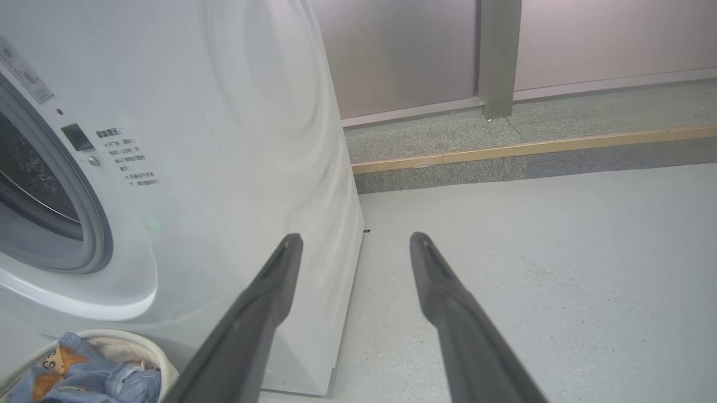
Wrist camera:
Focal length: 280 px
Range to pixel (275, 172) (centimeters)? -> Looks like 33.6 cm.
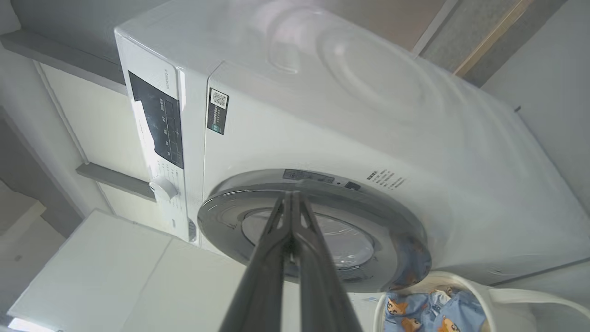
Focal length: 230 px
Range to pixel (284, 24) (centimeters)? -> Looks like 45.1 cm.
